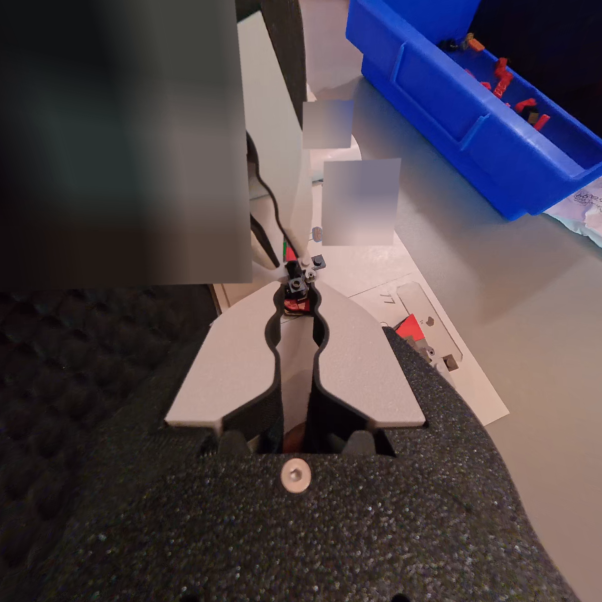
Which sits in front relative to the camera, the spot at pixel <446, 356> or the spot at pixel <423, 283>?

spot at pixel <446, 356>

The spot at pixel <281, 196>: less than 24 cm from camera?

yes

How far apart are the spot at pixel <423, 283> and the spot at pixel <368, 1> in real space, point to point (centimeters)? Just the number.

20.1

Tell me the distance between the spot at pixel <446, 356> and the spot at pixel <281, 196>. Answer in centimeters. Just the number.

12.0

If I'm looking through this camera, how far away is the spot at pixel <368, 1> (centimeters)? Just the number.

17.7

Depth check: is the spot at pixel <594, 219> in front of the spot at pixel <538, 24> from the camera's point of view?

yes

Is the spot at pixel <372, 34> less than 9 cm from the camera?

no

